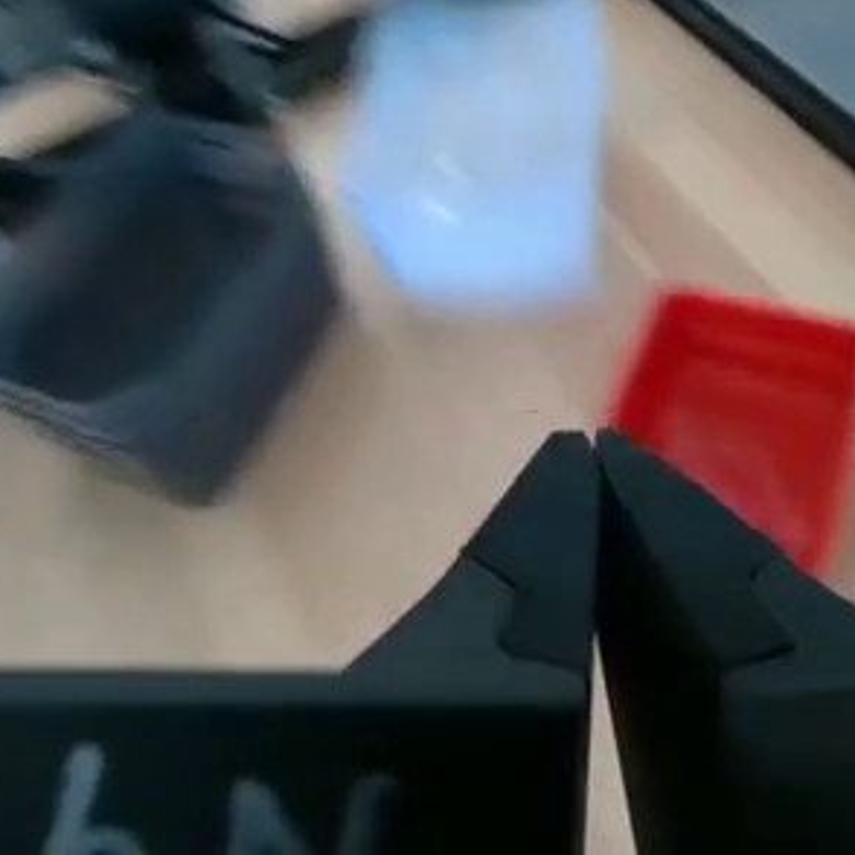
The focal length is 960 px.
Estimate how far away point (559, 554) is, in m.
0.078
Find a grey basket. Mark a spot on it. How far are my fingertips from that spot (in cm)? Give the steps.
Where the fingertips would meet: pixel (580, 492), depth ≈ 10.9 cm
Grey basket: pixel (138, 330), depth ≈ 61.6 cm
Ahead = object depth − fingertip depth = 61.6 − 10.9 = 50.7 cm
Right of the fingertips ≈ -23.7 cm
Down from the fingertips ≈ -1.9 cm
Total distance = √(ahead² + right² + down²) = √(50.7² + (-23.7)² + (-1.9)²) = 56.0 cm
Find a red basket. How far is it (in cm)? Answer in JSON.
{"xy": [745, 388], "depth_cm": 52.7}
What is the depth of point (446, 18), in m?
0.665
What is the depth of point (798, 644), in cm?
6.3
